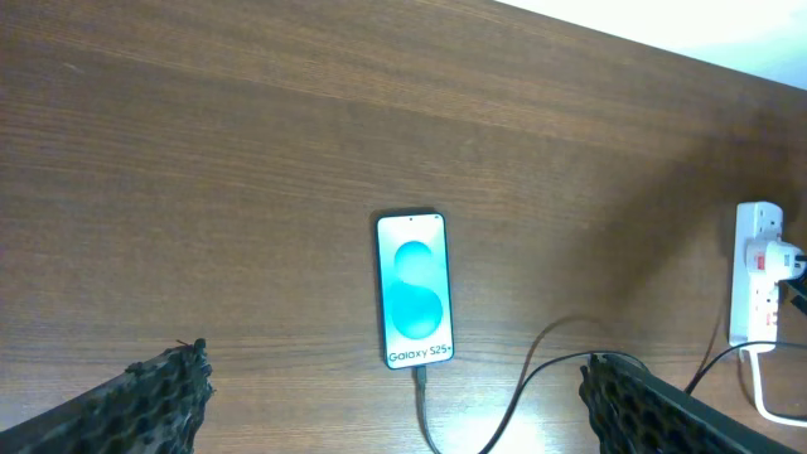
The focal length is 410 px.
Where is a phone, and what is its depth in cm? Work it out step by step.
Location: (410, 233)
Edge pixels: (409, 213), (419, 364)
Apparent size = √((419 − 409)² + (364 − 213)²) = 151 px
Actual size ≈ 15.9 cm
Depth = focal length × actual size / apparent size = 410 × 15.9 / 151 = 43.2 cm
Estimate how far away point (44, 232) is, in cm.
34.3
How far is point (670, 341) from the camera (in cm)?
54.1
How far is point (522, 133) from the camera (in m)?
0.484
